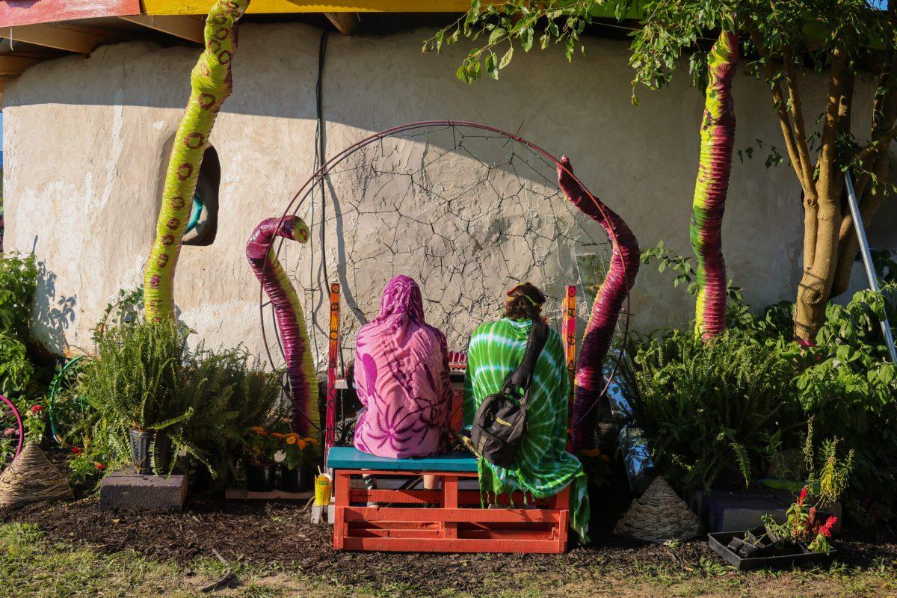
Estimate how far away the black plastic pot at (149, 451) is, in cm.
548.0
